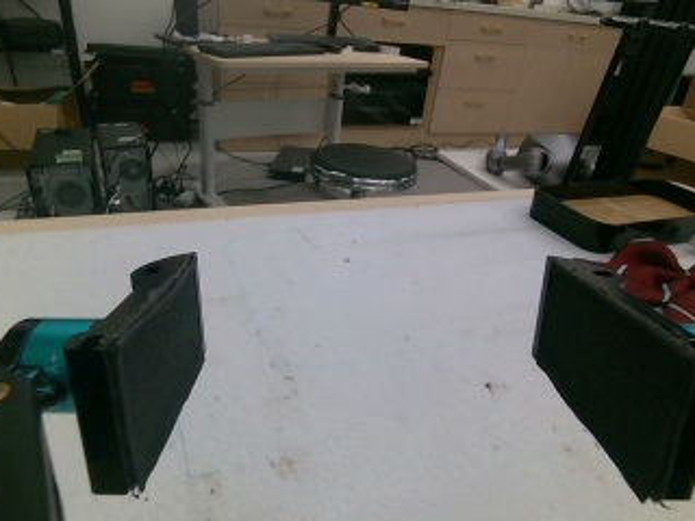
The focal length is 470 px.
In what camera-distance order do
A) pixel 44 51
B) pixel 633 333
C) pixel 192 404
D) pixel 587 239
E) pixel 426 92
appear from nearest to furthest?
pixel 633 333, pixel 192 404, pixel 587 239, pixel 44 51, pixel 426 92

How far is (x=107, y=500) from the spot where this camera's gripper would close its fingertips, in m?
0.162

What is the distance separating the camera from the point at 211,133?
1792 mm

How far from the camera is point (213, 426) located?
233mm

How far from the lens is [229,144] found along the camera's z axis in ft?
8.383

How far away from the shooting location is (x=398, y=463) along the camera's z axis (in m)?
0.226

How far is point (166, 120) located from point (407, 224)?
2446 mm

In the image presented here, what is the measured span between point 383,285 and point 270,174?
206.1 cm

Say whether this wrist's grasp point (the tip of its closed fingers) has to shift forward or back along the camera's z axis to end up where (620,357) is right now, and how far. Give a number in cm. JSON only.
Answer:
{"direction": "back", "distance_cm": 3.6}

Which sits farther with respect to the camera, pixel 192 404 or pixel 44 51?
pixel 44 51

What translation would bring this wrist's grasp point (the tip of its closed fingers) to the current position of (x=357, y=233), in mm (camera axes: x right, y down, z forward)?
(5, -33, 325)

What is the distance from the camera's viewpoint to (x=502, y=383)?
11.17 inches

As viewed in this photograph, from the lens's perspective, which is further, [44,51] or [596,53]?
[596,53]

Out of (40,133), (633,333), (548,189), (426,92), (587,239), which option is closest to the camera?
(633,333)

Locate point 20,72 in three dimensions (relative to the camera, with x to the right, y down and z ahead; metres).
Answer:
(-1.790, -1.030, 2.473)

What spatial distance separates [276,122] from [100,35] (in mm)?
1457

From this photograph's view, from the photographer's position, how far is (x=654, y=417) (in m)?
0.070

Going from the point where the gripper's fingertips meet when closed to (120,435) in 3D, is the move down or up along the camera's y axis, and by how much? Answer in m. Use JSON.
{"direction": "down", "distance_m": 0.017}

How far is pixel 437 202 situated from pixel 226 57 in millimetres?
1069

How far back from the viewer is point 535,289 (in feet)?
1.259

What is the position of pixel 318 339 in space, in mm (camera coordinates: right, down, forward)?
(-19, 50, 300)

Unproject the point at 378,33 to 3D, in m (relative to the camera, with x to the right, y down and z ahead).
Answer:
(0.169, -1.243, 2.585)

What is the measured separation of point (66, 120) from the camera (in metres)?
2.180

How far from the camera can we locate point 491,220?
0.498 meters

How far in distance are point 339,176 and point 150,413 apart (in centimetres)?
121.3

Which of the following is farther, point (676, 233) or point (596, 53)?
point (596, 53)

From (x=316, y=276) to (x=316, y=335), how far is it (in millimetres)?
72
